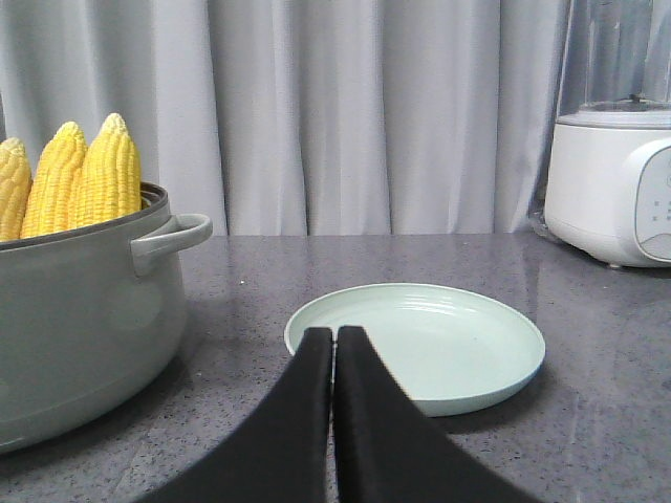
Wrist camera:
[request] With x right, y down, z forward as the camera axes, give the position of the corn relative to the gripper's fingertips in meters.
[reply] (-0.267, -0.087, 0.316)
